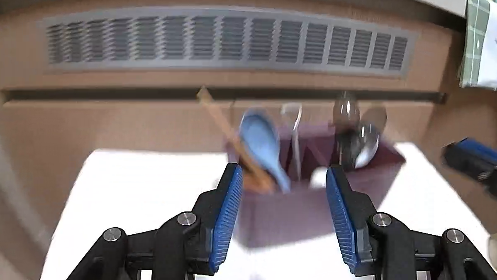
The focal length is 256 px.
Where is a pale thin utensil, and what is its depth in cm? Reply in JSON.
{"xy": [294, 130], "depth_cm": 28.0}
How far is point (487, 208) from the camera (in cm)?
64.2
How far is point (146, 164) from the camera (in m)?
0.331
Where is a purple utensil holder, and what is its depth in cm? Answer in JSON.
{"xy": [282, 217], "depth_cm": 22.1}
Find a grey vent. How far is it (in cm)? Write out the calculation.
Location: (224, 43)
Opposite edges: (228, 68), (229, 8)
Size in the image = √((229 − 228)² + (68 − 8)²) = 60 px
Real size ≈ 7.7 cm
Distance = focal length × real size / size in the image = 256 × 7.7 / 60 = 32.9 cm
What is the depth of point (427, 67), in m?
0.412
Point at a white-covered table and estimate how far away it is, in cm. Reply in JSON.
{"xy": [137, 196], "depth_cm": 27.5}
